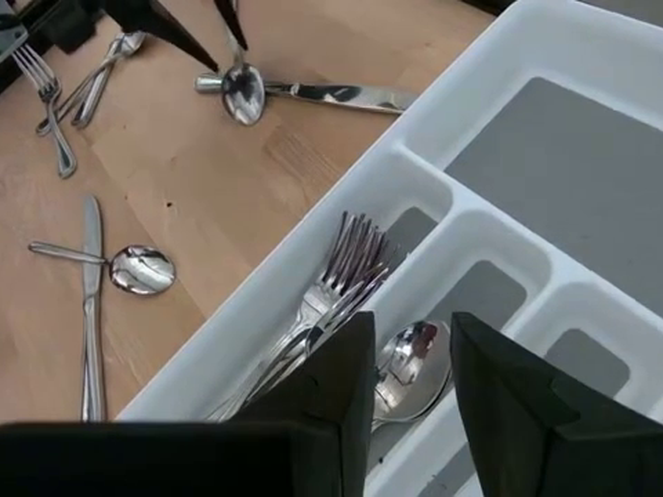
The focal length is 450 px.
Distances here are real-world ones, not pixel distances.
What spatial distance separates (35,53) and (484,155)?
554 mm

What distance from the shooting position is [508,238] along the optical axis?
8.39 inches

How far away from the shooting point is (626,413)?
0.190ft

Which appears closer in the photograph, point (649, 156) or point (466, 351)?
point (466, 351)

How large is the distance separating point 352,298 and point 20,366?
29.0 cm

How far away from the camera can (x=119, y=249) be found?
1.240 ft

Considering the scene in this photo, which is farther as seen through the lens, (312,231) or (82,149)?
(82,149)

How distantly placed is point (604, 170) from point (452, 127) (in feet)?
0.295

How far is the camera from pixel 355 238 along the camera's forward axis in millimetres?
254

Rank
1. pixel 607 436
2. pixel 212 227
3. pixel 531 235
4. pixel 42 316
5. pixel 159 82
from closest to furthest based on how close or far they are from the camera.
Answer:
pixel 607 436 → pixel 531 235 → pixel 212 227 → pixel 42 316 → pixel 159 82

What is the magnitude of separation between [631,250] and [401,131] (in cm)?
13.7

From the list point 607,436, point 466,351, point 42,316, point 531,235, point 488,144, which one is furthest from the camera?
point 42,316

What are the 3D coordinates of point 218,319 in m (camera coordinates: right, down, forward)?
(-0.060, 0.039, 0.248)

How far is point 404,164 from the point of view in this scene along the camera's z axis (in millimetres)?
250

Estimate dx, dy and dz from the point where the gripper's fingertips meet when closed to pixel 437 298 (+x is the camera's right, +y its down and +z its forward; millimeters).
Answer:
(40, 9, 139)

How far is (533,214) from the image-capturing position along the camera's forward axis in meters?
0.244

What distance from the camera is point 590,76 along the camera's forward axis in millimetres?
250

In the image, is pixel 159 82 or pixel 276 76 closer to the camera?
pixel 276 76

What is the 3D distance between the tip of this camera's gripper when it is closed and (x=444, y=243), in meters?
0.127

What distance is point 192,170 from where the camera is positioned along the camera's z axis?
0.380 metres

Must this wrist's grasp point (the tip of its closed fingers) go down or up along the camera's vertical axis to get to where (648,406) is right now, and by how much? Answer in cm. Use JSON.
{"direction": "down", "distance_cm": 4.5}

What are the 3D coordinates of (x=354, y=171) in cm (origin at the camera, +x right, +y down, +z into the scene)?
(1.3, -4.3, 24.9)

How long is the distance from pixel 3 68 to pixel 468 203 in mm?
601

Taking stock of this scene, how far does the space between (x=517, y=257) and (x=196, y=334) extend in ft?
0.576

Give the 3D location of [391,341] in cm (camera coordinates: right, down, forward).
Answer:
(3.0, 4.6, 21.8)

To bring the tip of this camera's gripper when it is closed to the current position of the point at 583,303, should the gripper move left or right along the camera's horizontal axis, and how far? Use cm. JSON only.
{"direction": "right", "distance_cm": 9.5}

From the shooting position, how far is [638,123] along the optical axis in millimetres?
238
